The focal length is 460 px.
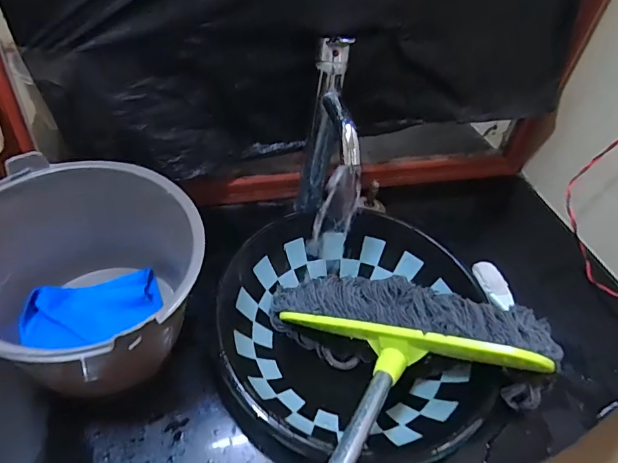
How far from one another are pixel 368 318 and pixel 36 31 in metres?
0.55

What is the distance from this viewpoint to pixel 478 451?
22.47 inches

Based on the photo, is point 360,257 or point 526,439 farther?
point 360,257

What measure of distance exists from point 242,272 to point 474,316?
332mm

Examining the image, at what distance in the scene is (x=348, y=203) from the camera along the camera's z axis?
658 millimetres

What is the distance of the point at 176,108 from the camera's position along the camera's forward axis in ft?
2.14

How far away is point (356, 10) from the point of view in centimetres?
68.2

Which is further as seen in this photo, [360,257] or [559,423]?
[360,257]

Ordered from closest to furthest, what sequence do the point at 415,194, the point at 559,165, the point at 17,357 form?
the point at 17,357, the point at 559,165, the point at 415,194

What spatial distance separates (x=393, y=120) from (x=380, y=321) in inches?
14.22

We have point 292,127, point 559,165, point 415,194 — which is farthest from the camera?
point 415,194

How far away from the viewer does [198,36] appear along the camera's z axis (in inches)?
23.78

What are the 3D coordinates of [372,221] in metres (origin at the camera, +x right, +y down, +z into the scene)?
(0.108, -0.016, 0.790)

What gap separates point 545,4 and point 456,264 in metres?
0.42

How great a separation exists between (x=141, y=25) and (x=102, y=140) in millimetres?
183

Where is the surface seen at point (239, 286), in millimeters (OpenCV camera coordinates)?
(-103, 82, 688)

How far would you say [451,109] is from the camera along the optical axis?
0.79 m

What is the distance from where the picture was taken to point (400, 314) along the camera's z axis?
23.67 inches

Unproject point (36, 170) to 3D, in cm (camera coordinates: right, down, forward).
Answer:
(-33.8, -7.6, 57.5)

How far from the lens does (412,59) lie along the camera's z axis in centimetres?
72.2

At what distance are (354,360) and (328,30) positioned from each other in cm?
50.5

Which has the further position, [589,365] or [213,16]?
[589,365]

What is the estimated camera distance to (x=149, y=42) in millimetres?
591
